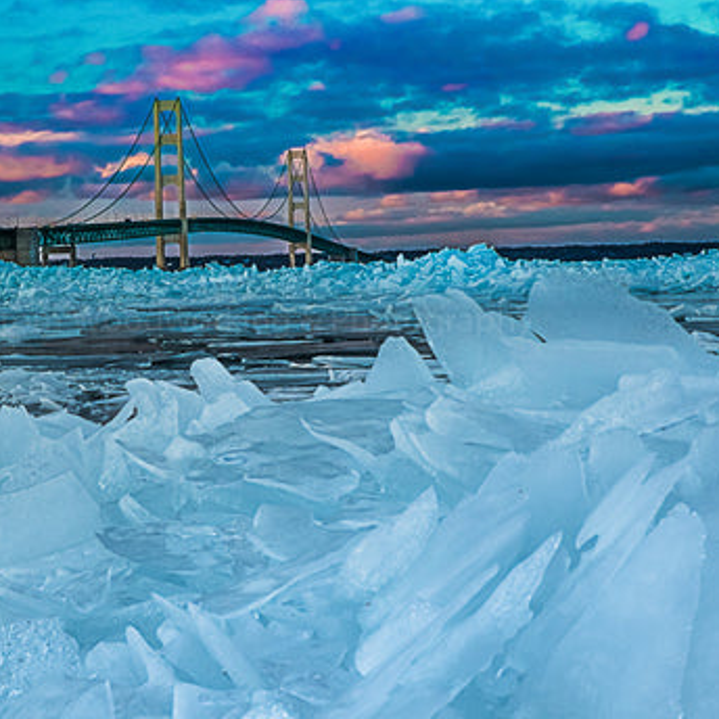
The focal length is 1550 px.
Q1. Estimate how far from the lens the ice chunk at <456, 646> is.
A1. 2.92 m

